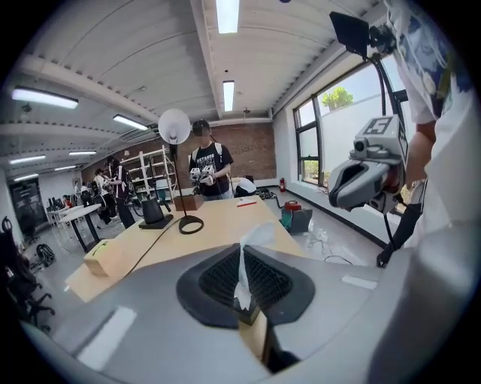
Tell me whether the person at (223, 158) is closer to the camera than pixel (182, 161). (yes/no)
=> yes
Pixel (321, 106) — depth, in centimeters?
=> 189.4 centimeters
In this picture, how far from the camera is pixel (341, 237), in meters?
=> 1.231 meters
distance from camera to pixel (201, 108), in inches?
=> 115.7 inches
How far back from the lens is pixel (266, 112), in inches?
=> 144.2 inches
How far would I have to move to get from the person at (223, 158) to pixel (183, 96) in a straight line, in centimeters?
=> 252.3 centimeters
